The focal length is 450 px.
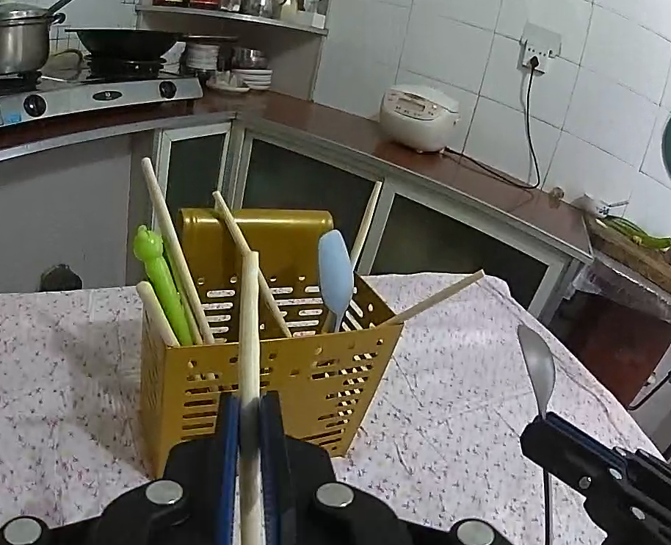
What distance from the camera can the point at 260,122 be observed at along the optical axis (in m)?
1.301

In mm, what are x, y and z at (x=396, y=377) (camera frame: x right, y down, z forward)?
(62, 101, 437)

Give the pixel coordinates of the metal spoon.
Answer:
(538, 371)

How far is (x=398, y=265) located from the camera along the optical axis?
1.282 meters

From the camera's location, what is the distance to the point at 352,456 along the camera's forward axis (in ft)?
1.116

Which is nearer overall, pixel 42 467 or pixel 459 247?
pixel 42 467

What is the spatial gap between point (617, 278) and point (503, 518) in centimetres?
99.9

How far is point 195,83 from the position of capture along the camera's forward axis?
1215mm

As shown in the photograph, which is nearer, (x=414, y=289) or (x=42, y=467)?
(x=42, y=467)

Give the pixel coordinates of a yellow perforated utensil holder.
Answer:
(270, 374)

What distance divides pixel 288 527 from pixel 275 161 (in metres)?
1.352

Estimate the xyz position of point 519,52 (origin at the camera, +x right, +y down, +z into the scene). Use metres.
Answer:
(0.688, -0.773, 1.394)

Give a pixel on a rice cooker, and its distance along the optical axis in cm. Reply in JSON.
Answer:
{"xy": [421, 117], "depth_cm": 129.8}

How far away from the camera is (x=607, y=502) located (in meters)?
0.140

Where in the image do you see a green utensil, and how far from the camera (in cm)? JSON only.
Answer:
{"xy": [164, 283], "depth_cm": 25.3}

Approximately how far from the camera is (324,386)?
0.281 metres

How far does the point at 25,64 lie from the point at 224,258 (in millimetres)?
934

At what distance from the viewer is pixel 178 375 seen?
0.723 ft

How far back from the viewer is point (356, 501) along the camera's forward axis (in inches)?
3.00

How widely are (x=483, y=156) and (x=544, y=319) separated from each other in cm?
73.4

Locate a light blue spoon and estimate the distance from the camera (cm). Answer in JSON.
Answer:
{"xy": [334, 275], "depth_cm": 28.0}

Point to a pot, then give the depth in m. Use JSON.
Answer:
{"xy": [6, 40], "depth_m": 0.715}

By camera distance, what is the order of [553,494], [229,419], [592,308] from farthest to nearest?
[592,308], [553,494], [229,419]
